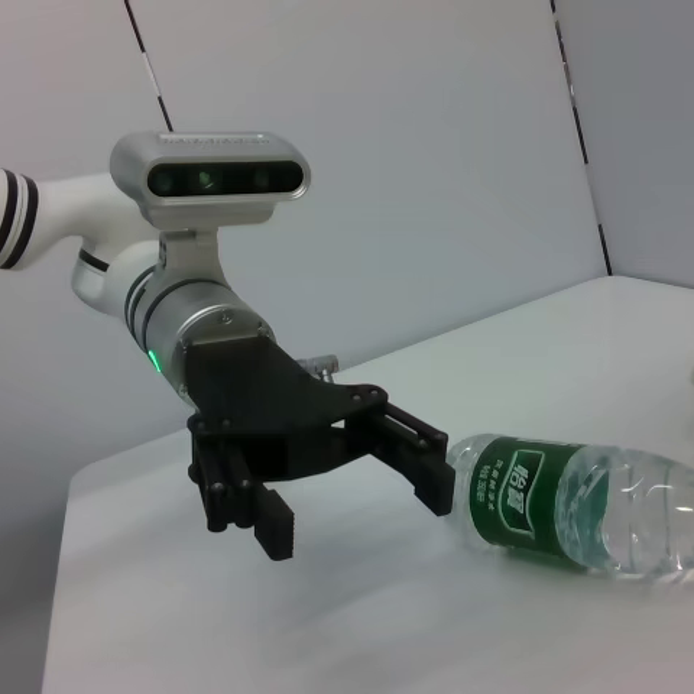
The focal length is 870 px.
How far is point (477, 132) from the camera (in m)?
0.903
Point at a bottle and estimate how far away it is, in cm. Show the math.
Location: (600, 506)
Opposite edges: (610, 569), (630, 450)
Size in pixels = √((630 - 610)² + (569 - 450)²) = 121 px
Actual size ≈ 5.8 cm
Depth = focal length × actual size / size in pixels = 870 × 5.8 / 121 = 41.7 cm
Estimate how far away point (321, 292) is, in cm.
89.6
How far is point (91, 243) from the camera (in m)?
0.495
